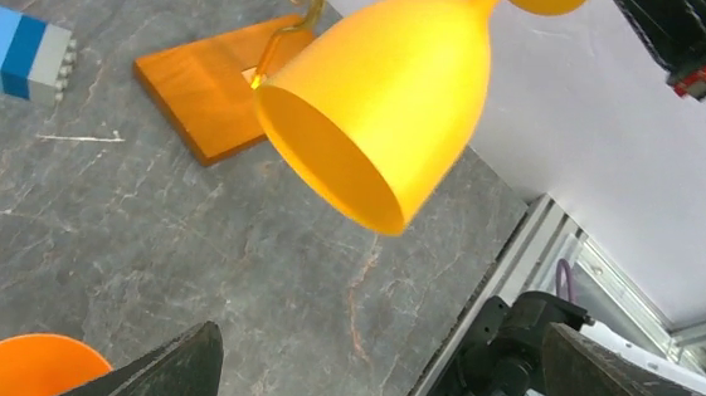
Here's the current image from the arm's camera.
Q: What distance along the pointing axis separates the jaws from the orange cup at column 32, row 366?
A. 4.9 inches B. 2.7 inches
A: B.
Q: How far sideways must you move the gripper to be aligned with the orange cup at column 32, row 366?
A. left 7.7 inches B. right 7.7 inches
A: A.
